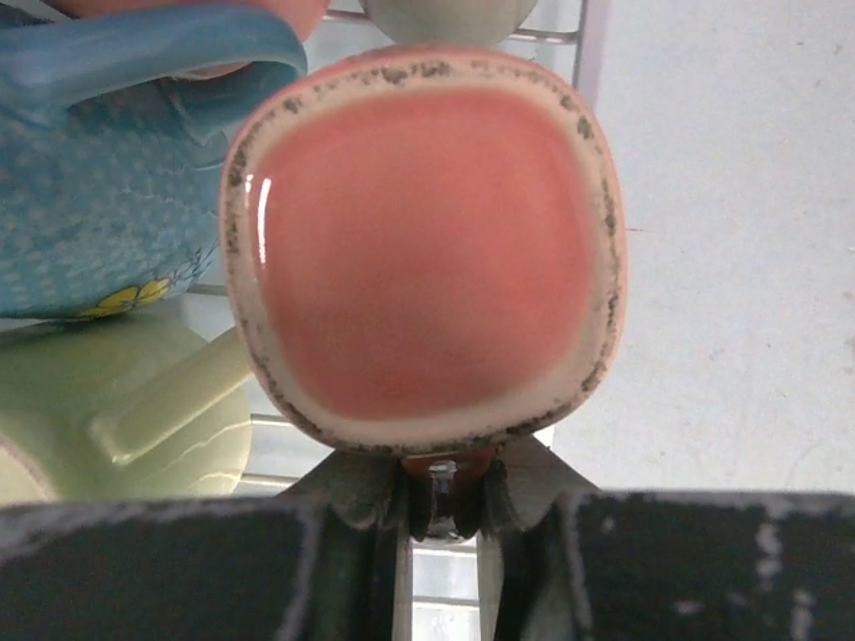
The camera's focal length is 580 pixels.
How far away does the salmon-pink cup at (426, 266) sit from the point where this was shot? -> roughly 79 mm
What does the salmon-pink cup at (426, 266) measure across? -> roughly 55 mm
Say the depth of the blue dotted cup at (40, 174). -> roughly 113 mm
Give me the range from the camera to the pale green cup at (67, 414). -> roughly 132 mm
